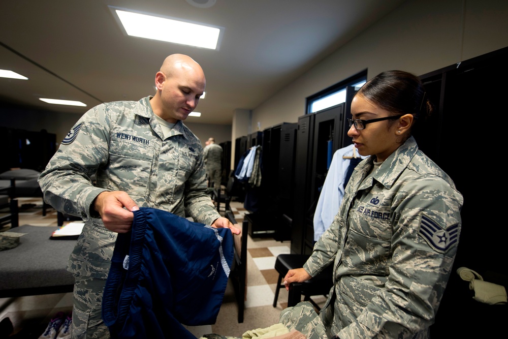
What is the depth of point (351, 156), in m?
1.830
